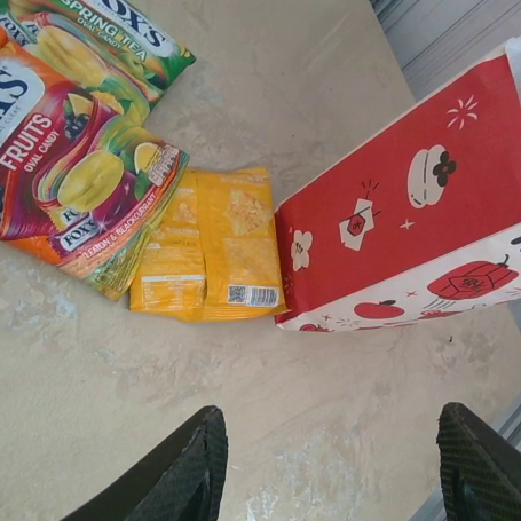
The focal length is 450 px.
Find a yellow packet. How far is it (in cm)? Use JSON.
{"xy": [210, 263], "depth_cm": 36.9}
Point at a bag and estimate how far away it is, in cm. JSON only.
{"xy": [436, 223], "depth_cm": 28.0}
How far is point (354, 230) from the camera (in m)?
0.342
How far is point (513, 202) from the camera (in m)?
0.239
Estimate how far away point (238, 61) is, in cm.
49.1
